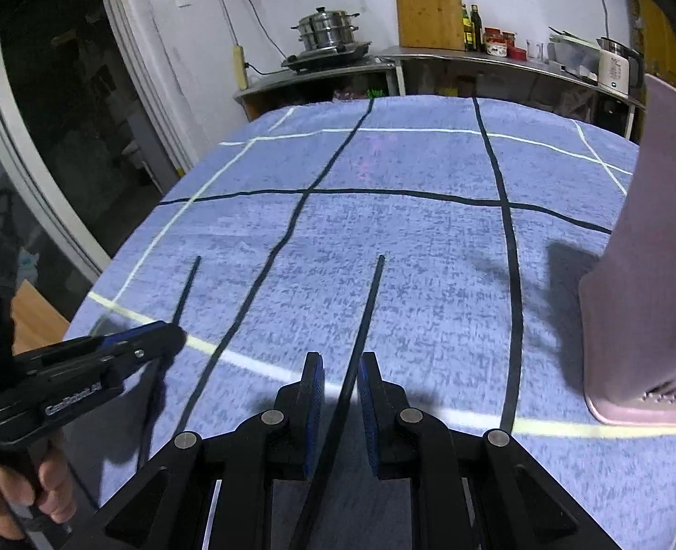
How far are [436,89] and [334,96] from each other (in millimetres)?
498

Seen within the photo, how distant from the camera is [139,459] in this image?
0.384 feet

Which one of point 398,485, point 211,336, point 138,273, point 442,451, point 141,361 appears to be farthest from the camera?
point 138,273

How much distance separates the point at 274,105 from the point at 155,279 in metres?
1.334

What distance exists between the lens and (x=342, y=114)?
38.6 cm

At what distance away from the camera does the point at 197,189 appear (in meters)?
0.321

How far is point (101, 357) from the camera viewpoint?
0.323 feet

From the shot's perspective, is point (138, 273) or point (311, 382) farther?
point (138, 273)

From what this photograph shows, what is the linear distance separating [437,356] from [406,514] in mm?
78

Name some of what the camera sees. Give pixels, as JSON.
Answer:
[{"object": "pink utensil holder", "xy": [651, 267]}]

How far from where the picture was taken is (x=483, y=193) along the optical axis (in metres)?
0.200

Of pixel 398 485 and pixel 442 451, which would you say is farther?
pixel 398 485

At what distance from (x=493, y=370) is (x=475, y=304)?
3.9cm

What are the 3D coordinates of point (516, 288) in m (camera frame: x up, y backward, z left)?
(-0.006, -0.143, -0.104)

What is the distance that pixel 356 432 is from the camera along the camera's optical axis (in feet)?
0.377

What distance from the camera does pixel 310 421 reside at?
0.258ft

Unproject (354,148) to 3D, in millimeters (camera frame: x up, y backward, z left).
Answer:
(141, -296, -18)

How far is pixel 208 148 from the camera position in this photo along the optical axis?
1.071 m
